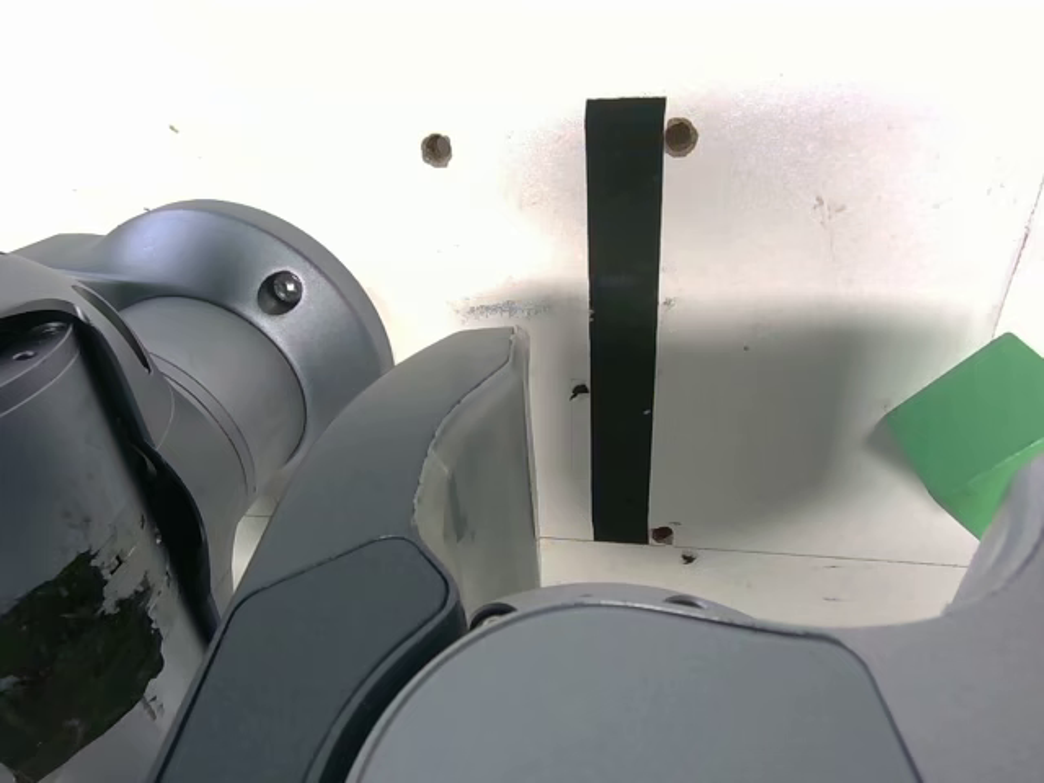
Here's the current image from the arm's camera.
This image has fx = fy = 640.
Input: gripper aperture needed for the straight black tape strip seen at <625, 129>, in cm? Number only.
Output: 1.9
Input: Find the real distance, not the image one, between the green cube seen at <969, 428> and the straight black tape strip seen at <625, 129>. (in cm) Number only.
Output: 11.9
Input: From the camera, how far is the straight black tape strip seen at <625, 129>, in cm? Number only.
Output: 16.3
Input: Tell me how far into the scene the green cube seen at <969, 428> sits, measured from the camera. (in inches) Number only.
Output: 6.5
